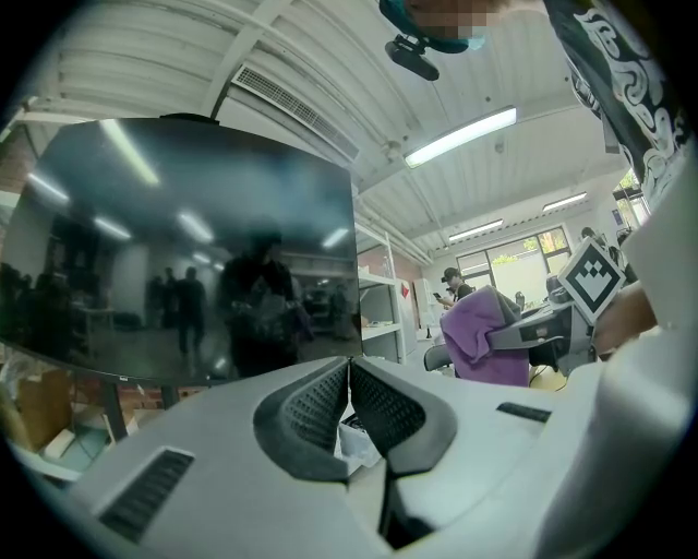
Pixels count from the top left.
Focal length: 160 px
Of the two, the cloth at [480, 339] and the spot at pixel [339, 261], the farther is the spot at pixel [339, 261].
